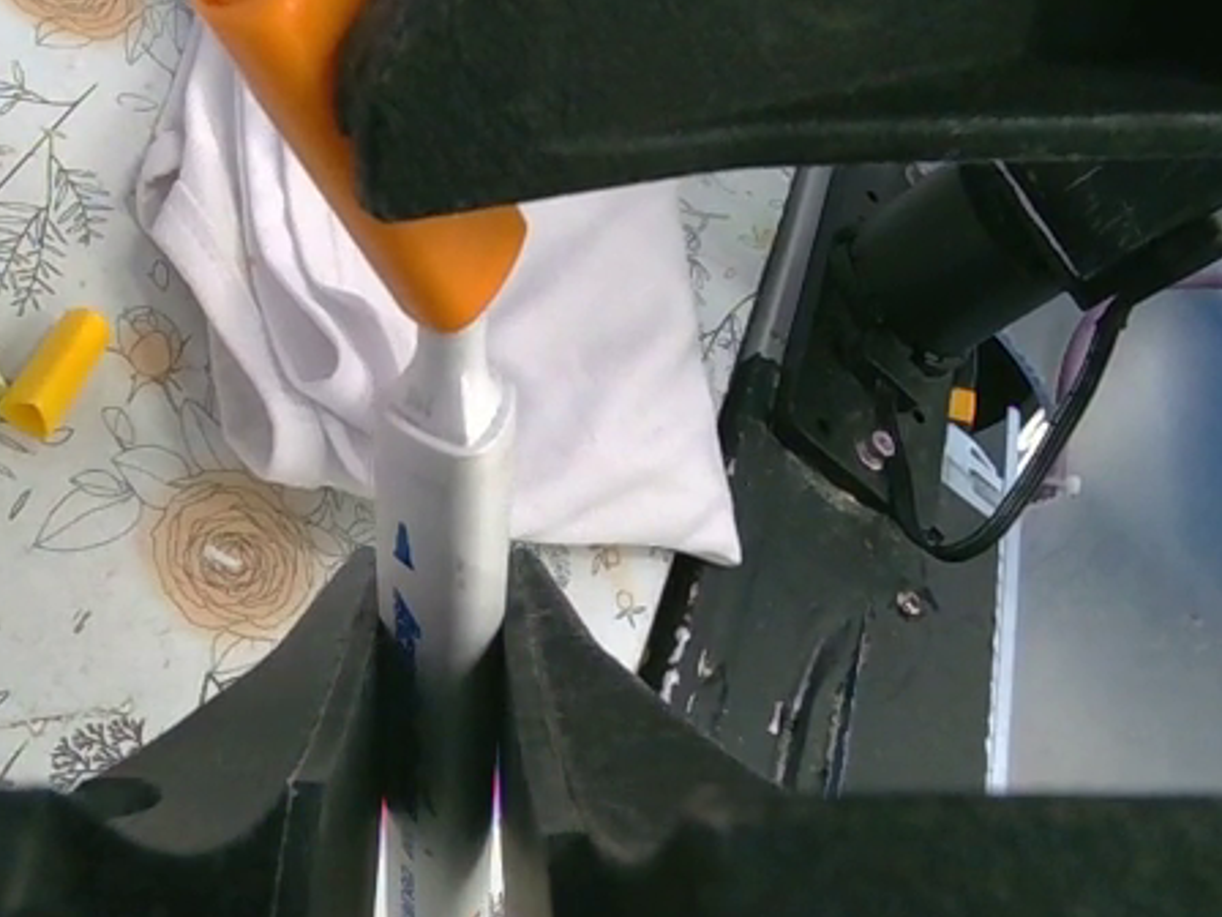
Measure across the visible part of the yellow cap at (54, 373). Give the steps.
True size ≈ 3.1 cm
Edges: (19, 427), (95, 314)
Apparent size = √((95 − 19)² + (427 − 314)²) = 136 px
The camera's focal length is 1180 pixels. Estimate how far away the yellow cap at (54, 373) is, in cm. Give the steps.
Depth = focal length × true size / apparent size = 1180 × 3.1 / 136 = 26.9 cm
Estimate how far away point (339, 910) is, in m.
0.082
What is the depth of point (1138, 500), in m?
0.506
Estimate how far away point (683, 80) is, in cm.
8.1
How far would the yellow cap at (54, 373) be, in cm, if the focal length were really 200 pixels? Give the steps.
Depth = focal length × true size / apparent size = 200 × 3.1 / 136 = 4.6 cm
